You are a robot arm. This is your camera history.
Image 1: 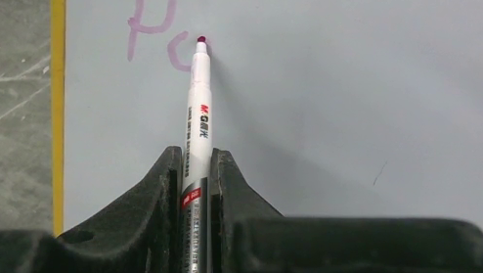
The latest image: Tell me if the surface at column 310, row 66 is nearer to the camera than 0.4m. Yes
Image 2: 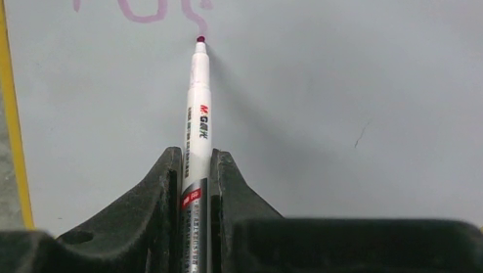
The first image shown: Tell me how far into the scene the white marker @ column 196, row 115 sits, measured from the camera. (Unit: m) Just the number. 0.15
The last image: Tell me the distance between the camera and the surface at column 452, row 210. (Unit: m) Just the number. 0.32
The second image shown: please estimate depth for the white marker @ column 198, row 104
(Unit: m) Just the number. 0.16
